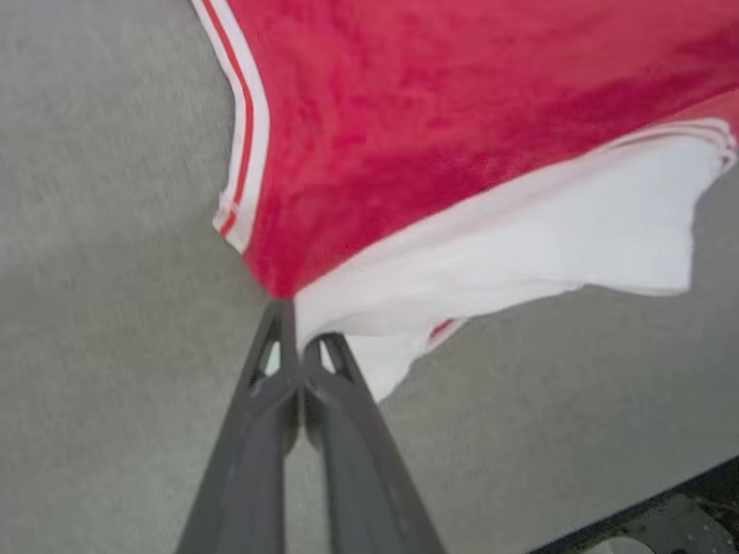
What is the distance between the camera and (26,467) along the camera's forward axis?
7.49 inches

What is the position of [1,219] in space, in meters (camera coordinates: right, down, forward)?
(-0.170, -0.026, 0.192)

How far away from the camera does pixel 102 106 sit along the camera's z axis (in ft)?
0.669

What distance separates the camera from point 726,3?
26.3 cm

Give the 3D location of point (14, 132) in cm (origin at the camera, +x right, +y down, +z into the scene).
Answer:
(-17.0, -6.9, 19.7)

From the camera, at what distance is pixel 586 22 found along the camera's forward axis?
0.797ft

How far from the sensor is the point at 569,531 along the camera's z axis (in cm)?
25.1

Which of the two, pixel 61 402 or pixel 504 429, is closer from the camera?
pixel 61 402

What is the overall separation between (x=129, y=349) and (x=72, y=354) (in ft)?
0.083

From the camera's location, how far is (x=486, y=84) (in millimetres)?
229

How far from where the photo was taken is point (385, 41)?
21.6 cm

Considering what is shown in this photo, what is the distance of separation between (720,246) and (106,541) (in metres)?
0.335

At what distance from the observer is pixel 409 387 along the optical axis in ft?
0.754

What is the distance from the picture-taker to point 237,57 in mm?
204

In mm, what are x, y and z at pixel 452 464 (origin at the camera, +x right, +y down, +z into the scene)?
(38, 88, 237)

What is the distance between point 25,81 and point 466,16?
21.9 cm

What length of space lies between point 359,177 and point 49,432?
0.178 m

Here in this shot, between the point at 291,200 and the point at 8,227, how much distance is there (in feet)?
0.435

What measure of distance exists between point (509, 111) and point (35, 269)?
0.771ft
